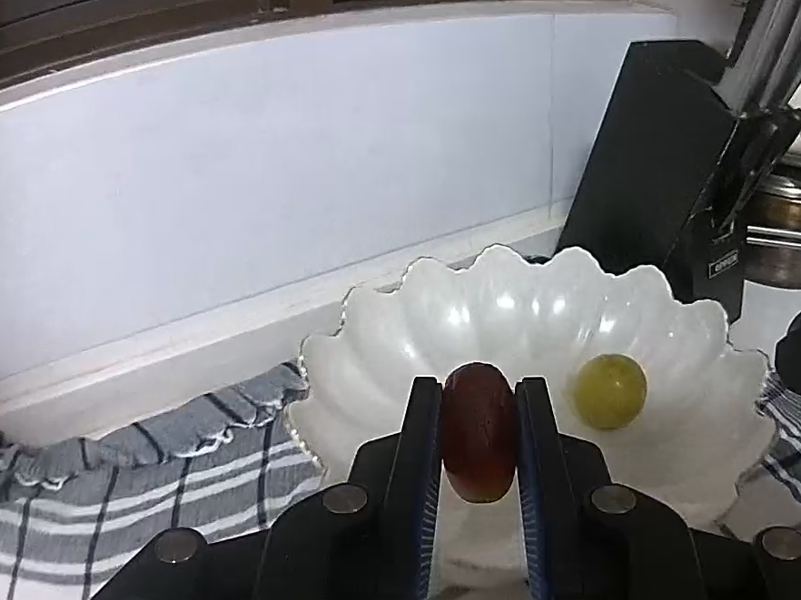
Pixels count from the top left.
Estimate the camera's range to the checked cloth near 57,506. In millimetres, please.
271 millimetres
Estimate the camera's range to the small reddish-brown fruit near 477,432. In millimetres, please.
112 millimetres
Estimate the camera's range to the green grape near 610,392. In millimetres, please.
337 millimetres
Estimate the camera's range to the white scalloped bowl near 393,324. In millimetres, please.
403 millimetres
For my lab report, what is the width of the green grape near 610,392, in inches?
2.0 inches
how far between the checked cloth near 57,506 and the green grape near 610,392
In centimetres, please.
38.5 centimetres
